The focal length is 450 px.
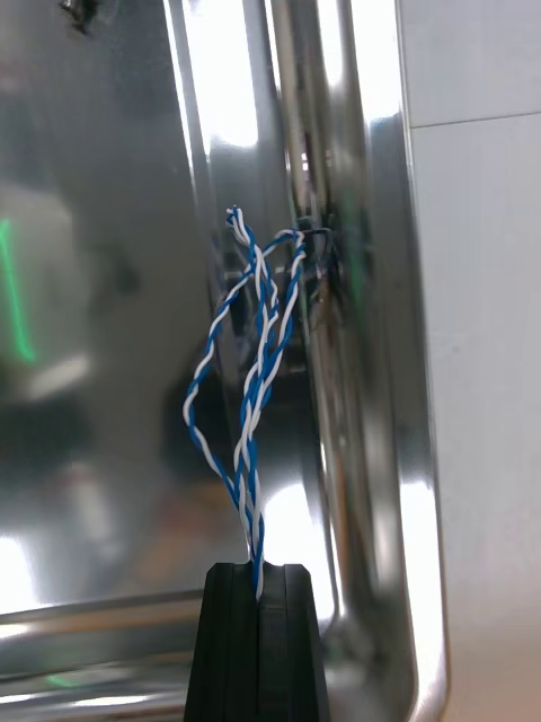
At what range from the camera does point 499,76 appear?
0.441 ft

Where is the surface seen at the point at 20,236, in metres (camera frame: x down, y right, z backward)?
(-0.039, -0.076, -0.139)

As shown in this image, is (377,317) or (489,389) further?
(489,389)

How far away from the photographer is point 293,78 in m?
0.131

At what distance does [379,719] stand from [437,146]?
18.1 centimetres

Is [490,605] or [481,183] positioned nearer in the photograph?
[481,183]

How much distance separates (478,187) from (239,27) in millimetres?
87

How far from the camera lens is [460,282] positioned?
0.144 metres

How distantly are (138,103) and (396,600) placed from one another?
0.557 ft

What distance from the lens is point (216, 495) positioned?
0.153 meters

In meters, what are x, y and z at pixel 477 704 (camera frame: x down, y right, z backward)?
(0.132, 0.083, -0.169)

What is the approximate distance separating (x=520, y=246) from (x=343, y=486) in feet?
0.319

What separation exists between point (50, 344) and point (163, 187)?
0.062 meters

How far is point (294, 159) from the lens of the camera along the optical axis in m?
0.135

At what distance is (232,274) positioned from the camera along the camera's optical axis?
0.141 m

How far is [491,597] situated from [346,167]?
15.8 cm

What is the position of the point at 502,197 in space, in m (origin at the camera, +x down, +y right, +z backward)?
(-0.052, 0.077, -0.140)

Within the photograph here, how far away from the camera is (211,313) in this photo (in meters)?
0.143

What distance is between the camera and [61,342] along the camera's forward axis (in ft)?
0.473

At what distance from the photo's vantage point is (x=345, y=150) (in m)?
0.119
